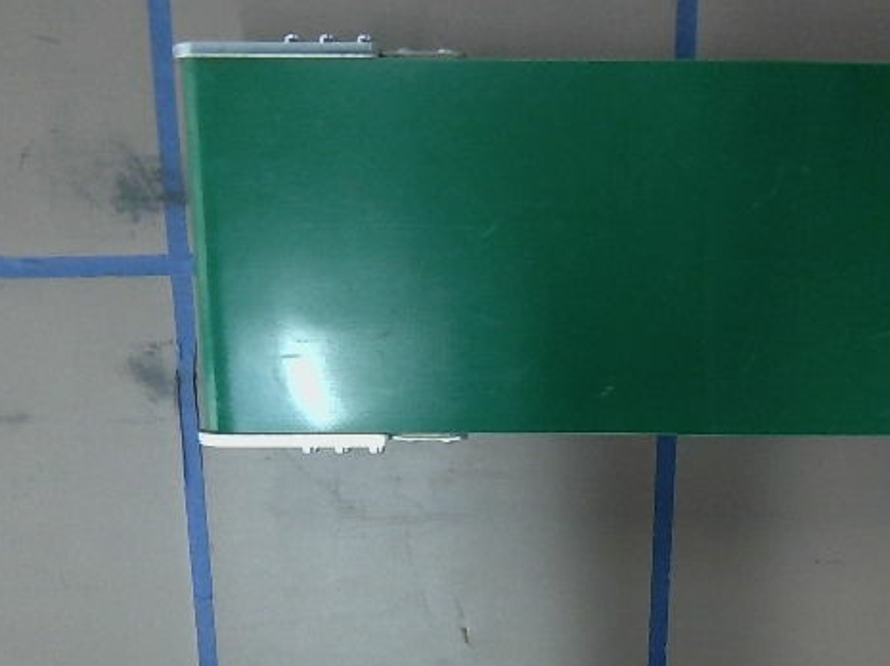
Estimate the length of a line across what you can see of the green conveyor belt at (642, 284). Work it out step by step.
Physical span ≈ 14.7 cm
Edges: (641, 432), (644, 64)
Span in the image = √((644 − 641)² + (432 − 64)²) = 368 px
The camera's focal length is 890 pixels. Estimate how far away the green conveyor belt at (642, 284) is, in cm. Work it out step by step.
Depth = focal length × physical span ÷ span in the image = 890 × 14.7 ÷ 368 = 35.6 cm
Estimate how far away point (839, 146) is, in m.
0.35
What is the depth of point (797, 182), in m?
0.36
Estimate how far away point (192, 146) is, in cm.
35.6
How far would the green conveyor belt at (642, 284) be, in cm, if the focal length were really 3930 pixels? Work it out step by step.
Depth = focal length × physical span ÷ span in the image = 3930 × 14.7 ÷ 368 = 157.0 cm
